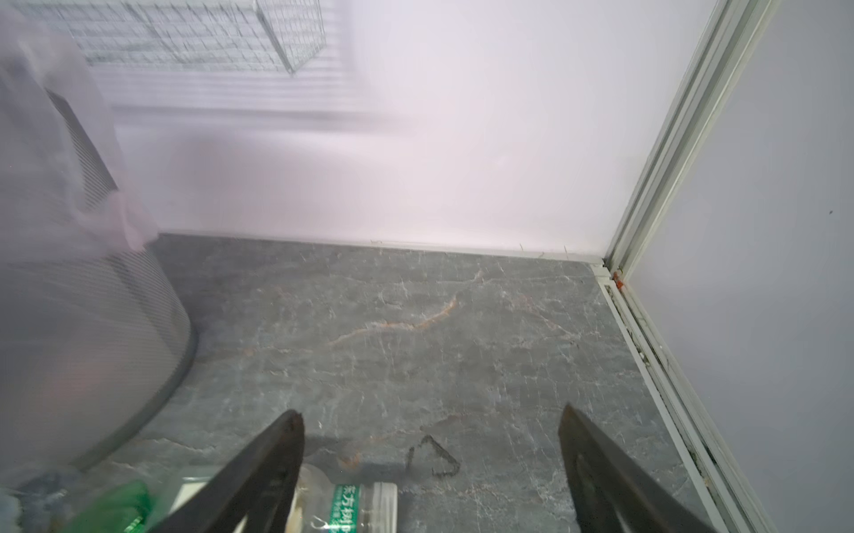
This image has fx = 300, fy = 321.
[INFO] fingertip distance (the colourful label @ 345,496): 18.0 cm
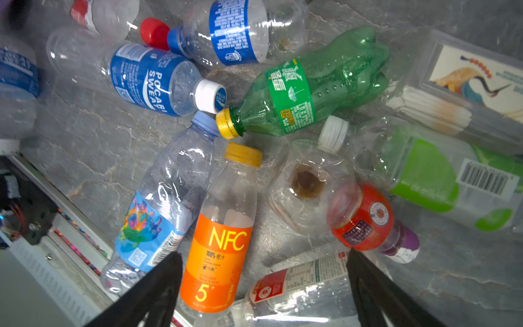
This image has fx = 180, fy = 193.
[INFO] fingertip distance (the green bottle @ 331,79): 13.9 cm
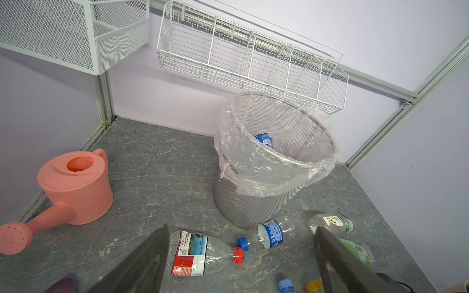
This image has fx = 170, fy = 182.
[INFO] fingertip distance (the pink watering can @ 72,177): 37.2 cm
